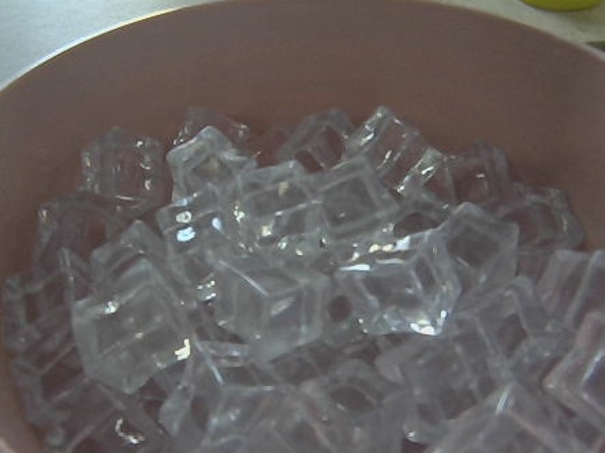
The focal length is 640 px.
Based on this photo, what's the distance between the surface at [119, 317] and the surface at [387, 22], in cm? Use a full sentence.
Between the surface at [119, 317] and the surface at [387, 22], the distance is 14.0 cm.
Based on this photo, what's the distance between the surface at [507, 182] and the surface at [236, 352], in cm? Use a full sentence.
Between the surface at [507, 182] and the surface at [236, 352], the distance is 11.2 cm.
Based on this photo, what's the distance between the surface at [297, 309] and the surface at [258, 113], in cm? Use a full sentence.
Between the surface at [297, 309] and the surface at [258, 113], the distance is 9.7 cm.
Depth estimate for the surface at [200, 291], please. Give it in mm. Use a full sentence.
In camera coordinates, the surface at [200, 291] has a depth of 182 mm.
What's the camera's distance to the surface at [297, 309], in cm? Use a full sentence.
The z-distance from the camera to the surface at [297, 309] is 17.1 cm.
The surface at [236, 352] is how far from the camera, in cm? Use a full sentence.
The surface at [236, 352] sits 16.5 cm from the camera.
